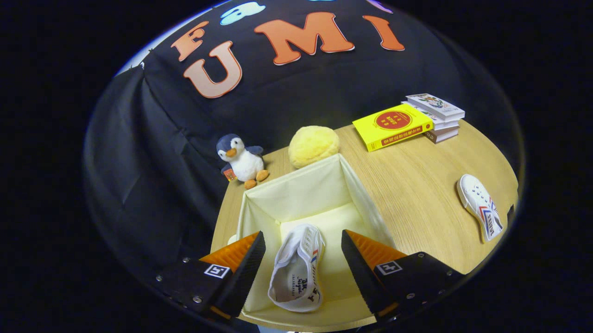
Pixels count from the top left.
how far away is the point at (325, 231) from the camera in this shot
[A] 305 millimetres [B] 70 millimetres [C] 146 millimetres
A
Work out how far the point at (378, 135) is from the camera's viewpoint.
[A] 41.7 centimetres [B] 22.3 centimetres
A
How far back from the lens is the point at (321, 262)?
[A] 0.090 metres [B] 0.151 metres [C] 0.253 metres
C
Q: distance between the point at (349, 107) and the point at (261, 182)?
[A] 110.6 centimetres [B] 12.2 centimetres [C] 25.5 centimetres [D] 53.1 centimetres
D
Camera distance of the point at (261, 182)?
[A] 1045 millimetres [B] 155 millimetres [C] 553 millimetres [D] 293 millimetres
C
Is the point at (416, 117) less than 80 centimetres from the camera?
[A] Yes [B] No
A
